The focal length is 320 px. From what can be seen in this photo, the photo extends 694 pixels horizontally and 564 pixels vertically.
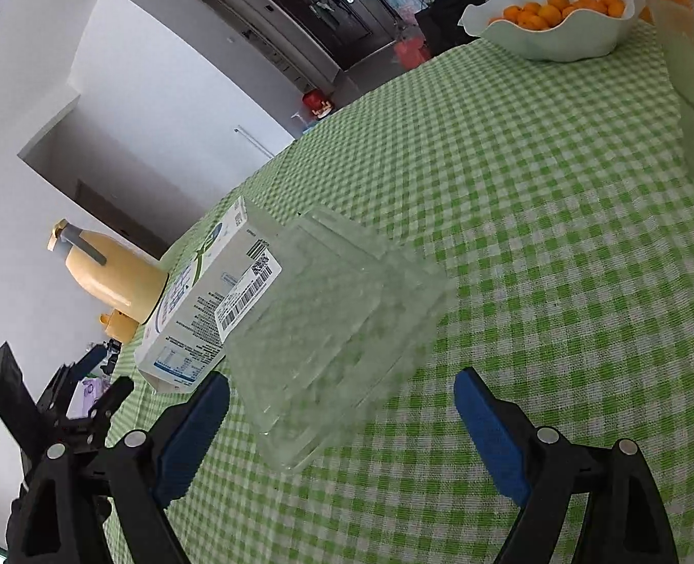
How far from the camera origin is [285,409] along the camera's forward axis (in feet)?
0.421

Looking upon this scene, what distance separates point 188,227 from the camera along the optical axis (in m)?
3.824

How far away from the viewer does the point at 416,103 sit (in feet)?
1.030

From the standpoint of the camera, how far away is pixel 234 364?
0.163 m

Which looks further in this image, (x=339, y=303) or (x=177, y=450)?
(x=339, y=303)

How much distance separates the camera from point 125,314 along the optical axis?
0.608m

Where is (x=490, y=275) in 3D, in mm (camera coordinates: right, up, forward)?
(77, 3, 158)

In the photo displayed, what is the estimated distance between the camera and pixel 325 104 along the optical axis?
8.830 ft

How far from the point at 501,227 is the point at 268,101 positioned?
2.928m

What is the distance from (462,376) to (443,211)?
133 mm

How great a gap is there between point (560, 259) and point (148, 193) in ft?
14.020

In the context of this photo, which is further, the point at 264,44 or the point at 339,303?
the point at 264,44

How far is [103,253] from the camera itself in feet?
1.721

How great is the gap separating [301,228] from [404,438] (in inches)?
5.36

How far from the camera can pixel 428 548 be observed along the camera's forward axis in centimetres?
10.0

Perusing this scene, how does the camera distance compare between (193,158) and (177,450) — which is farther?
(193,158)

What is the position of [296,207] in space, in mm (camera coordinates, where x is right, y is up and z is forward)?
(-59, 87, 358)

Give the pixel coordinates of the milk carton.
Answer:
[208,305]
